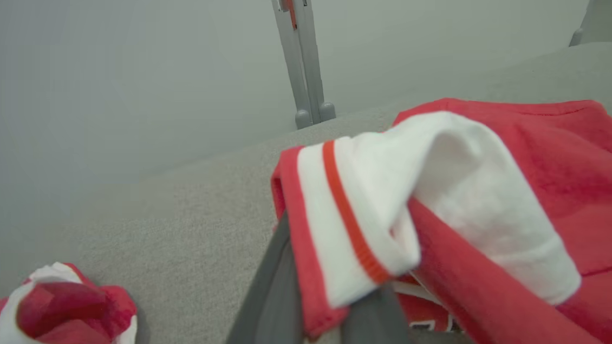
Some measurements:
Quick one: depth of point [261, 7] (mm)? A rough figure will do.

503 mm.

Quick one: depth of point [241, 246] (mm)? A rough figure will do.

222 mm.

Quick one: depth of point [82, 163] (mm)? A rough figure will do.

564 mm.

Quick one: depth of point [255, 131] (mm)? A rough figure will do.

651 mm.

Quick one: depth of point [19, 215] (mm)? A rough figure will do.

581 mm.

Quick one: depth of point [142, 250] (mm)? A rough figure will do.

241 mm.

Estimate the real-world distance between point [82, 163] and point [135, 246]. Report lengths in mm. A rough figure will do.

464 mm.

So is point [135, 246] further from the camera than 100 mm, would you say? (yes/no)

Yes.

